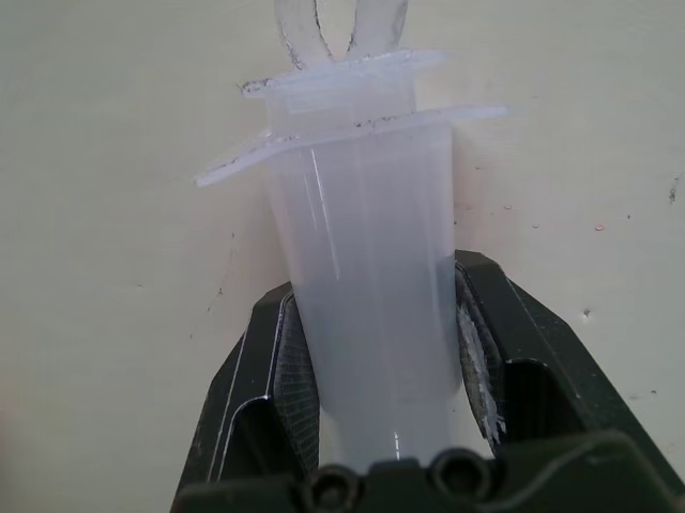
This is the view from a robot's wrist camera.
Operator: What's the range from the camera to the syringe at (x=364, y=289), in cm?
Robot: Approx. 7.9 cm
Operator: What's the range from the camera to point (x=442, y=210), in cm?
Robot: Approx. 7.4 cm
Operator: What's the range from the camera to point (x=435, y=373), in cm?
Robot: Approx. 8.2 cm
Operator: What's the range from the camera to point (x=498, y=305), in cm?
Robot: Approx. 6.9 cm
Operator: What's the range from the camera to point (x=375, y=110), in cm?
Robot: Approx. 7.4 cm
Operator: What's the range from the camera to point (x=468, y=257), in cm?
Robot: Approx. 8.9 cm
